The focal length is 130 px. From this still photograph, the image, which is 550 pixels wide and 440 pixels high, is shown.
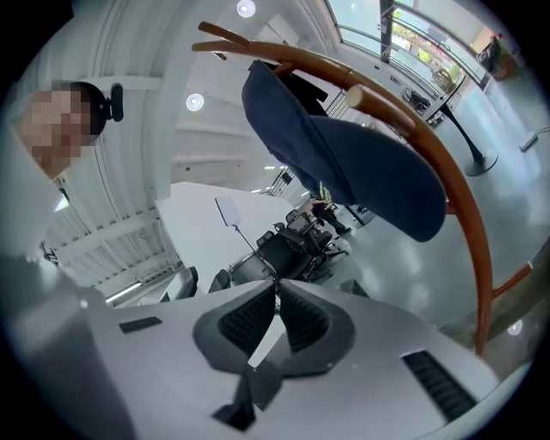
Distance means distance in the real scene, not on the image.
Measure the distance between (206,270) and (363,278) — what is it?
6.290ft

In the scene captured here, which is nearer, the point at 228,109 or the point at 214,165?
the point at 228,109

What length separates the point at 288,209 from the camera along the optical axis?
454.3cm

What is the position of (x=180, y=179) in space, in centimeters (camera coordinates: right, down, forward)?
(-478.6, -190.7, 561.2)

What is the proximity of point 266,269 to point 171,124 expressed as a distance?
7.496 feet

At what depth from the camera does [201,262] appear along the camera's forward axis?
155.8 centimetres

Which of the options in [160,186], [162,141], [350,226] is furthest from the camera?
[350,226]

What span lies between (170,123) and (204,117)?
4.837 meters

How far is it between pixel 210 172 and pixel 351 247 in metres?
7.427

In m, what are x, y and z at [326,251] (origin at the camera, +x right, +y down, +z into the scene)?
(0.906, 0.610, 2.178)

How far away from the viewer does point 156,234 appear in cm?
238.8

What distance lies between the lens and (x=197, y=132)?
14.865 ft

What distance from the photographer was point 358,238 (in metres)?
2.109

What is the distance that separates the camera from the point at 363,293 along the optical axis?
1.385 feet

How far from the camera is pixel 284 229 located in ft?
7.549

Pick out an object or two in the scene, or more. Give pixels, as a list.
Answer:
- cap [362, 163]

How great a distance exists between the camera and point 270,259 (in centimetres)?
205.4

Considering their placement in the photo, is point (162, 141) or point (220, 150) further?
point (220, 150)
